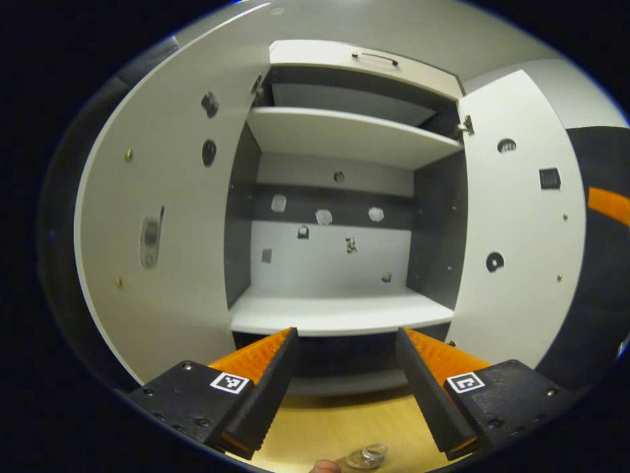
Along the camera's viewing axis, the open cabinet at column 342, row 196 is 22.8 inches out.
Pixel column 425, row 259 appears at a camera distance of 20.0 inches.
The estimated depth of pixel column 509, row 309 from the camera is 8.1 inches.
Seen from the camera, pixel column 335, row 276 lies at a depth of 23.5 inches.
